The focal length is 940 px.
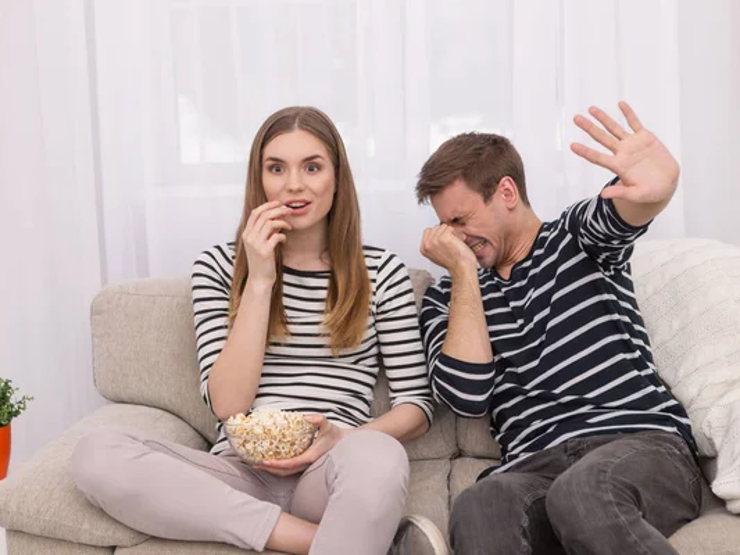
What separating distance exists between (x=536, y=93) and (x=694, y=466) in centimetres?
105

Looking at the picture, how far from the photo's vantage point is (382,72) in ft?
7.74

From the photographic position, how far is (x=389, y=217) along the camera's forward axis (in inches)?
96.3

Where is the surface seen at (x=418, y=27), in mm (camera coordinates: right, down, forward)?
(121, -623, 2343)

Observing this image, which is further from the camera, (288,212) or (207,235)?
(207,235)

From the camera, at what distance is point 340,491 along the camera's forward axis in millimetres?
1571

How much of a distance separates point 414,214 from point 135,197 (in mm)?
739

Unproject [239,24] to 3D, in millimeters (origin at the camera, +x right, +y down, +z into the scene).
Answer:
(-331, -643, 2395)

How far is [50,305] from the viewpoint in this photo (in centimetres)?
258

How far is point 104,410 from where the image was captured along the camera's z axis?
2091mm

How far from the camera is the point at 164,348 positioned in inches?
83.5

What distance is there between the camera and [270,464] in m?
1.68

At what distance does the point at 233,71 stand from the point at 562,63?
32.9 inches

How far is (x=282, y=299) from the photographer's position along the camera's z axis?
198 centimetres

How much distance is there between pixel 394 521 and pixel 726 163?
4.68ft

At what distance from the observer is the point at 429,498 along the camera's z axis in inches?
71.7

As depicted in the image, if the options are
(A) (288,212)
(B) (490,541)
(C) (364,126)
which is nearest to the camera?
(B) (490,541)

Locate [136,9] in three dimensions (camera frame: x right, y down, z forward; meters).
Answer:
(-0.59, -0.68, 2.38)

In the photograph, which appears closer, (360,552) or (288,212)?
(360,552)

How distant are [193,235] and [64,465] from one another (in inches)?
34.0

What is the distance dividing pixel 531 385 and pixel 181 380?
30.8 inches

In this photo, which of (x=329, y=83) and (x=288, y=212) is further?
(x=329, y=83)

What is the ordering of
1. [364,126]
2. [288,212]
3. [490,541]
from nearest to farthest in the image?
[490,541], [288,212], [364,126]
